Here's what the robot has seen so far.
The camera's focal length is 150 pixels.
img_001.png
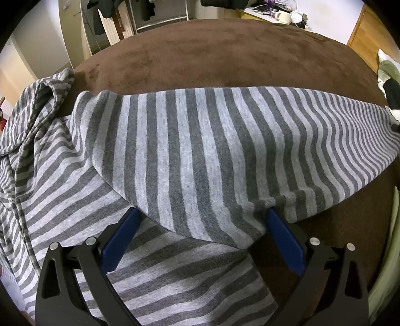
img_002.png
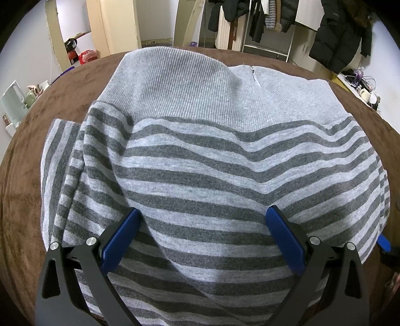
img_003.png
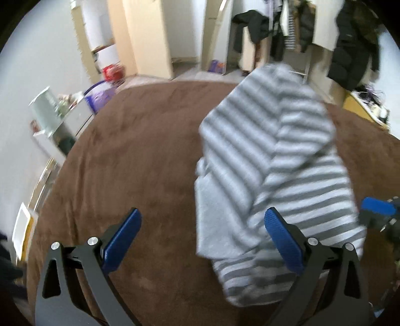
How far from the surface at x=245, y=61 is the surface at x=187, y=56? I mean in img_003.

837 millimetres

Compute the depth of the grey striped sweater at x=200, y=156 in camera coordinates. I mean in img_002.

123 millimetres

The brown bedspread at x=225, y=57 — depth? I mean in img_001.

180 millimetres

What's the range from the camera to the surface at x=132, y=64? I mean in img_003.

1667 millimetres

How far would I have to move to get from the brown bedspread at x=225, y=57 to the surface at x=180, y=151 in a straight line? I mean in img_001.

165 millimetres

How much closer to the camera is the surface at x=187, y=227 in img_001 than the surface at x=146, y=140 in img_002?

24 millimetres

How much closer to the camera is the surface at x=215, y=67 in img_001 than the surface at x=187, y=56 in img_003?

1543 millimetres

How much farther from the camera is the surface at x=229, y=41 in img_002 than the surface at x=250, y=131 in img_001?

1061 millimetres

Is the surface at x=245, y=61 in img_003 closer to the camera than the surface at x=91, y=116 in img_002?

no

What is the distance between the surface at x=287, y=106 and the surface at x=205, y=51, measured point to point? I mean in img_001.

150 millimetres

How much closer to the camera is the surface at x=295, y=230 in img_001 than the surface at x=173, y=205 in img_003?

140 millimetres

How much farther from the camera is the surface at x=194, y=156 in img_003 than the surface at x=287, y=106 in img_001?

139 millimetres

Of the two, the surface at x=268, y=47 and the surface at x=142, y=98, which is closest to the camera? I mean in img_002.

the surface at x=142, y=98

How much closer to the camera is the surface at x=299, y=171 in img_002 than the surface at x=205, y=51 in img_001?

68 millimetres

